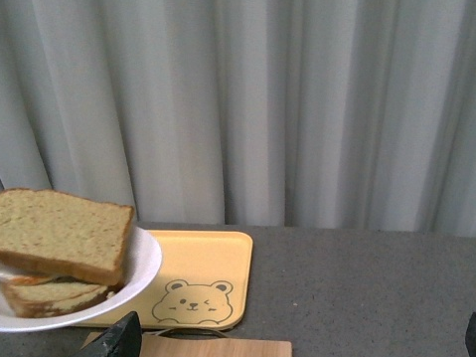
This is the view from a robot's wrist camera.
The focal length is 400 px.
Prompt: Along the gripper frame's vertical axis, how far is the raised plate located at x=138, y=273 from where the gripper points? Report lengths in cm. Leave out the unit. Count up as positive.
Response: -17.1

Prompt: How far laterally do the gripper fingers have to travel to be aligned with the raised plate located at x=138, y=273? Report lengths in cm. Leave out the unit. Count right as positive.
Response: -13.7

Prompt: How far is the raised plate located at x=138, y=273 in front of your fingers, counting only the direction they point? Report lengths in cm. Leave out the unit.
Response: 25.6

